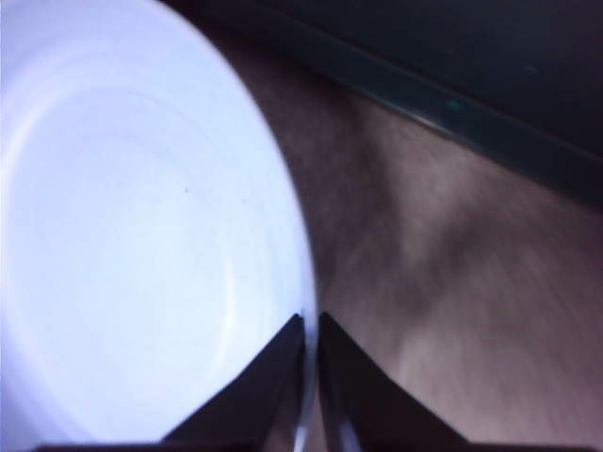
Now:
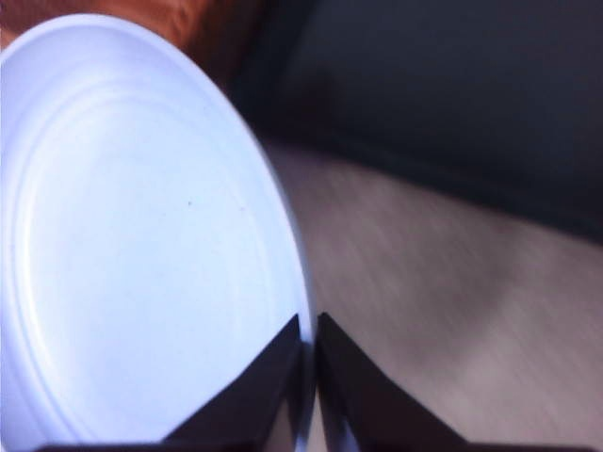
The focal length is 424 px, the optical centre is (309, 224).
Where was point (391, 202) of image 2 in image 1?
[444, 200]
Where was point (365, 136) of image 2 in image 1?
[404, 44]
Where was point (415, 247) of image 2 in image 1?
[483, 298]
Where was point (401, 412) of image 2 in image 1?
on the gripper
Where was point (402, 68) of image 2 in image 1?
out of view
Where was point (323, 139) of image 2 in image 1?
[315, 46]
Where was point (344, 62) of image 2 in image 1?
out of view
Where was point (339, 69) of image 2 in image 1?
out of view
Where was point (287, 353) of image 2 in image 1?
on the gripper
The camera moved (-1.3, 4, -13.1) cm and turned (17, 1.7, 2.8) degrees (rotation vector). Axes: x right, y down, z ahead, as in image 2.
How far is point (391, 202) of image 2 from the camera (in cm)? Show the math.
Same point in image 1: (444, 200)
Lens distortion: small
With the camera's turn undone = (444, 200) rotated by (-17, -1.7, -2.8) degrees = (435, 321)
Disparity in y = 321 - 202 = 119 px
Pixels from centre = 321 - 224 = 97 px
Depth = (focal length · move down - pixels from centre · move ahead) / disparity = (424 · 4 - 97 · (-13.1)) / 119 = (1696 - (-1270.7)) / 119 = 2966.7 / 119 = 24.9 cm
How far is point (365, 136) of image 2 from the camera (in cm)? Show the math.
Same point in image 1: (404, 44)
Lens distortion: small
With the camera's turn undone = (404, 44) rotated by (-17, -1.7, -2.8) degrees = (379, 176)
Disparity in y = 176 - 136 = 40 px
Pixels from centre = 176 - 224 = -48 px
Depth = (focal length · move down - pixels from centre · move ahead) / disparity = (424 · 4 - (-48) · (-13.1)) / 40 = (1696 - 628.8) / 40 = 1067.2 / 40 = 26.7 cm
